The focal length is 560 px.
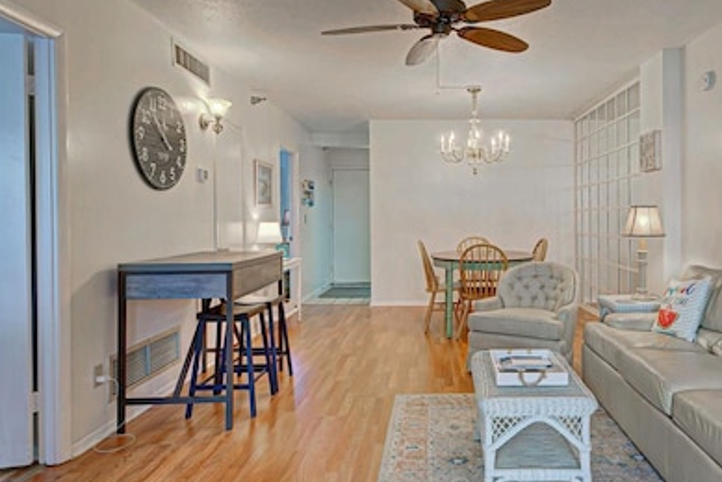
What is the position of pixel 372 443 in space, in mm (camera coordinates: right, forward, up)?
(78, 3050, -1071)

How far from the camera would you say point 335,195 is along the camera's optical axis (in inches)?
394

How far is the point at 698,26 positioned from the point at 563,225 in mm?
3986

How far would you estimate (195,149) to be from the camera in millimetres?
4506

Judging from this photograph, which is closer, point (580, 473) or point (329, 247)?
point (580, 473)

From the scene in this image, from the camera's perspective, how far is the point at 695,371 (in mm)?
2405

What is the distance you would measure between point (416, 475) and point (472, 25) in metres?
2.43

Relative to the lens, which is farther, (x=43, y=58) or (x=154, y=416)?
(x=154, y=416)

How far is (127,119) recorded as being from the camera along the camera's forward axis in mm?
3561

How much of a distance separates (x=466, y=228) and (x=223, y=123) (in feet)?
12.2

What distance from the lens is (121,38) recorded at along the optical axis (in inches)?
138

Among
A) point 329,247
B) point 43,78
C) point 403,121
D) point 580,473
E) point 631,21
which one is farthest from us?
point 329,247

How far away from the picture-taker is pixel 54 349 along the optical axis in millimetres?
3002

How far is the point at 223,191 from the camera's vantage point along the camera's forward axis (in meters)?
5.08

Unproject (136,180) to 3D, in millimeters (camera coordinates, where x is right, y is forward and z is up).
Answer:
(-1355, 3668, 383)

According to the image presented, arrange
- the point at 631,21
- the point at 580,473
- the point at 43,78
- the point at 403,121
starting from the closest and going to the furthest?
the point at 580,473 → the point at 43,78 → the point at 631,21 → the point at 403,121

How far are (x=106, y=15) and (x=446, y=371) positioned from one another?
3269 millimetres

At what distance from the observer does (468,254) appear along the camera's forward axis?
213 inches

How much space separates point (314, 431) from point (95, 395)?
1192 mm

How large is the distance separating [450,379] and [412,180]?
12.6 ft

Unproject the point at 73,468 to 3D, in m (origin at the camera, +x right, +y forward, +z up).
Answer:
(-1.36, 3.01, -1.09)

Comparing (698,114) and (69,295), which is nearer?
(69,295)

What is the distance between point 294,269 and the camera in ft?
23.0
